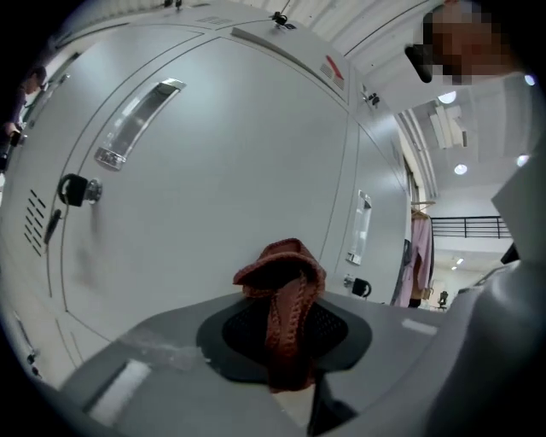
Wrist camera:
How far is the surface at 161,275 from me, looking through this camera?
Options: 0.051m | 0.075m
0.075m
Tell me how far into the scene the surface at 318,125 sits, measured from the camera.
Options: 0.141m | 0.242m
0.141m
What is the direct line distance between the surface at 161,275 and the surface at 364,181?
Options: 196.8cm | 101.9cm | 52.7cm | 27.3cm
27.3cm
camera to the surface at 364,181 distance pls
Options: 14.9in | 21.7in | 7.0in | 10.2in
7.0in
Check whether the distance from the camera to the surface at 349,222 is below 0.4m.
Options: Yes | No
Yes
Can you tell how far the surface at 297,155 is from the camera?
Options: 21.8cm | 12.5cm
12.5cm
